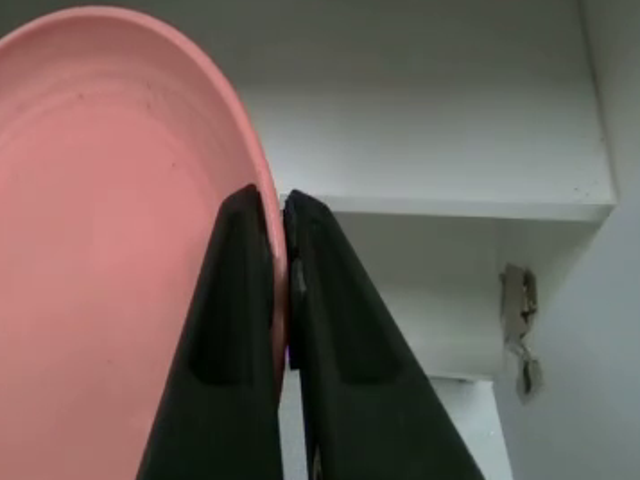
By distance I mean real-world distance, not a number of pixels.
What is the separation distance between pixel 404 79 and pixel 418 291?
26.9cm

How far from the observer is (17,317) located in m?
0.159

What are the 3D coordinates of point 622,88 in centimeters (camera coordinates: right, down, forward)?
(14.3, -7.3, 30.1)

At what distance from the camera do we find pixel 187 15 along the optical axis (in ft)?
1.305

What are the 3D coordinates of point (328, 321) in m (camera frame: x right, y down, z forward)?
(0.001, 0.012, 0.091)

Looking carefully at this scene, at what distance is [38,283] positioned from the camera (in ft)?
0.515

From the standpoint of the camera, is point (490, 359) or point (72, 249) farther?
point (490, 359)

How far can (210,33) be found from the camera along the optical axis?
38.7 cm

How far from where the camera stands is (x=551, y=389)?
15.76 inches

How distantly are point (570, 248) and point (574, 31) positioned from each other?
0.419ft

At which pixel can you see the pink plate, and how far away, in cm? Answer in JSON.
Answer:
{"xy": [60, 260], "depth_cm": 15.5}

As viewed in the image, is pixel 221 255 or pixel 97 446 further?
pixel 97 446

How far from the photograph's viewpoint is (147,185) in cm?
14.3

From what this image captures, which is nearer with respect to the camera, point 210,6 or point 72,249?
point 72,249

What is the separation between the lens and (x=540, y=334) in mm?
416

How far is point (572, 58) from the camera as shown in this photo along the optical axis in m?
0.351

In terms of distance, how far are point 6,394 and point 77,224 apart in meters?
0.054
